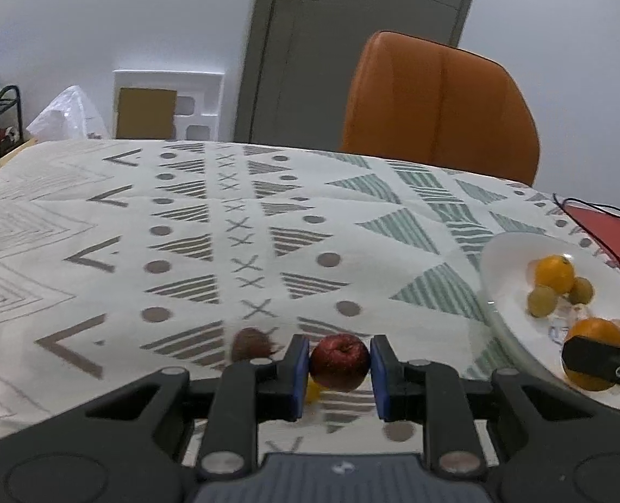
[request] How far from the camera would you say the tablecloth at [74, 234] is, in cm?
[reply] About 27.6 cm.
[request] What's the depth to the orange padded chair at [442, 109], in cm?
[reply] About 75.3 cm.
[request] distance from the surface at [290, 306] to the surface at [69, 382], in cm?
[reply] About 14.4 cm.
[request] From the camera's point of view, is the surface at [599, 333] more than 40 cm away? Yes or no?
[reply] No.
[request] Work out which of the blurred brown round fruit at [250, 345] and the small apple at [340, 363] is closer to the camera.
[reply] The small apple.
